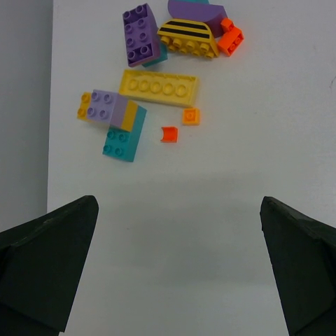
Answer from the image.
Teleop check — nudging the hand 10 cm forward, would it still be short of the purple brick at column 140, row 32?
A. Yes
B. No
Answer: A. Yes
The teal brick at column 125, row 137 within 40 cm of the fingers' ends?
A. No
B. Yes
Answer: B. Yes
gripper to the purple brick at column 140, row 32: go left or go right?
A. right
B. left
Answer: B. left
Does the yellow long brick at column 158, row 87 lie closer than 9 cm to the tips of the claw?
A. No
B. Yes
Answer: A. No
